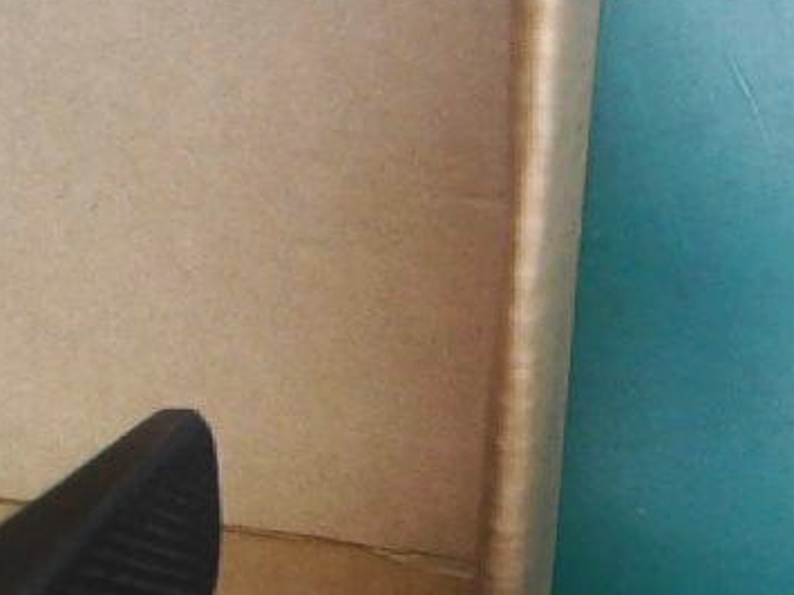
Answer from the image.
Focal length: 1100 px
Keeping the gripper fixed, to line up with it the box near (x=206, y=14) would have to be pushed in this view to the right.
Gripper direction (vertical, image) to get away from the box near (x=206, y=14): down.
